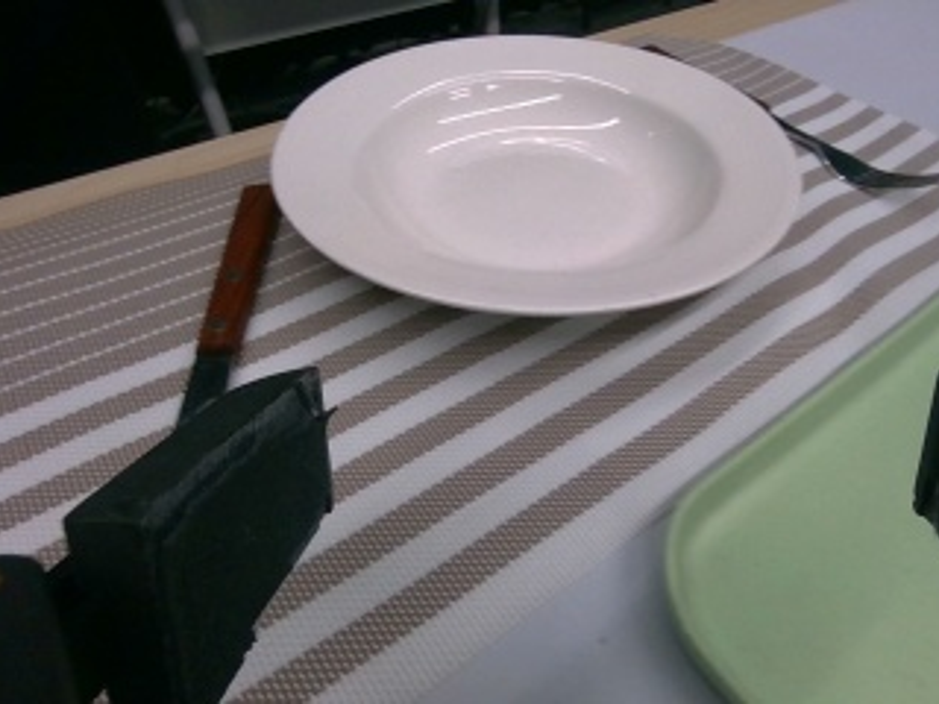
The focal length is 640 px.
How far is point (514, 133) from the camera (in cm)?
31.5
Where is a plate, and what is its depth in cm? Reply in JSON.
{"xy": [532, 165], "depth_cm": 30.6}
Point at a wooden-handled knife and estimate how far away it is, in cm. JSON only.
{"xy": [227, 286], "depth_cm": 23.6}
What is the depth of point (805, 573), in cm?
18.0
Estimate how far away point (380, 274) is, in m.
0.203
